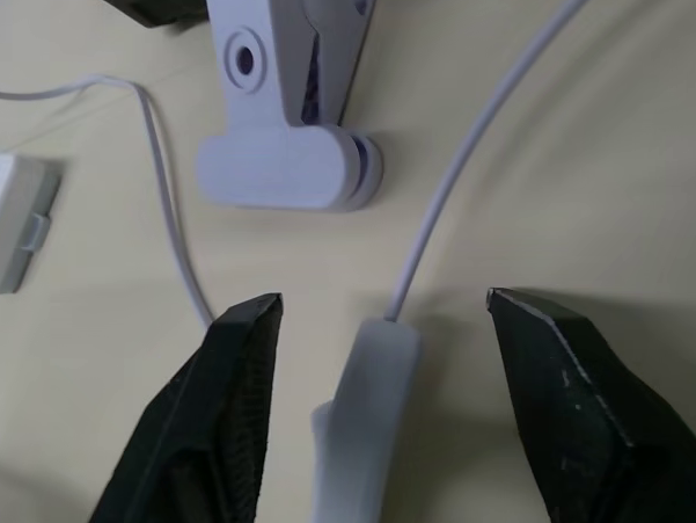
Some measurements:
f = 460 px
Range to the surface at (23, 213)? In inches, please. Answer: 10.8 in
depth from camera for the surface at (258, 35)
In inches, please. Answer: 5.4 in
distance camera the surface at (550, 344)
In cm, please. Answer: 7.5 cm
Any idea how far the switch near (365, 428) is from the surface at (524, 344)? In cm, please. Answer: 3.8 cm
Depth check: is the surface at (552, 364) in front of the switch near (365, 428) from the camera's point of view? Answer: yes
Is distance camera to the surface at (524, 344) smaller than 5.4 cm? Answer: no
